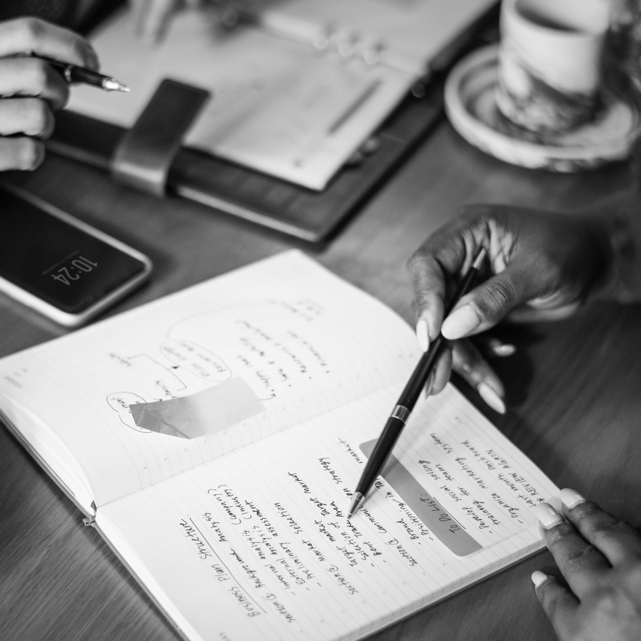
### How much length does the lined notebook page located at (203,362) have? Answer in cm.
20.2 cm

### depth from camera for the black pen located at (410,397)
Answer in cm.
65.8 cm

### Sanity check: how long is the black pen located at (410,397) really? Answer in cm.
14.3 cm

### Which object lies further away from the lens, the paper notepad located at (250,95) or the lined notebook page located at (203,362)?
The paper notepad

